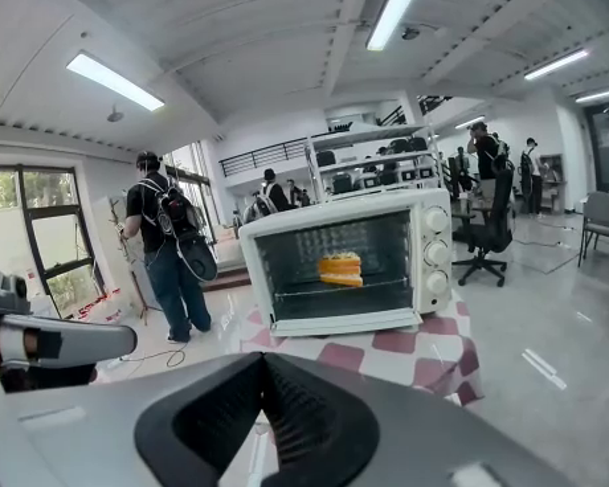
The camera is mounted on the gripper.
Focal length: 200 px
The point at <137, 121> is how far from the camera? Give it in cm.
About 193.8 cm from the camera.
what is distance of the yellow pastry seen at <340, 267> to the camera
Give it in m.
I'd estimate 0.449 m.
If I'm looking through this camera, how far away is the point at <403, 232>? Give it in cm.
The point at <403, 232> sits about 40.3 cm away.
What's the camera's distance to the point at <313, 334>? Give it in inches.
Estimated at 16.1 in.
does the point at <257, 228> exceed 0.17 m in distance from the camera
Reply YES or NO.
YES
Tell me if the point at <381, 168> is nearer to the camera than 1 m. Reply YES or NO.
NO
